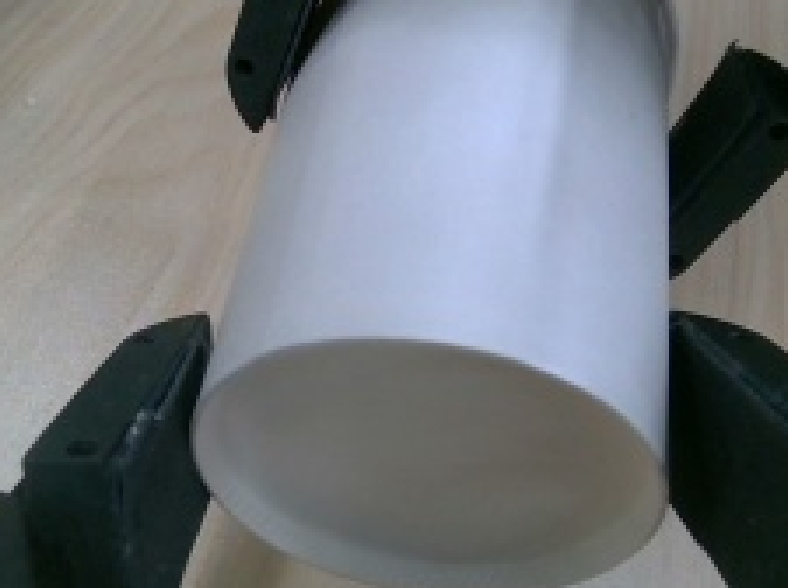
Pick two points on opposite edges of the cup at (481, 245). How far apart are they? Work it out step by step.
Actual size ≈ 4.6 cm
Endpoints: (246, 242), (666, 249)
Size in pixels = sqrt((666 - 246)^2 + (249 - 242)^2) = 420 px
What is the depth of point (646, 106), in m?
0.093
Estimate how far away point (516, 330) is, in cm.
6.7
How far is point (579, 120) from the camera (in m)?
0.082
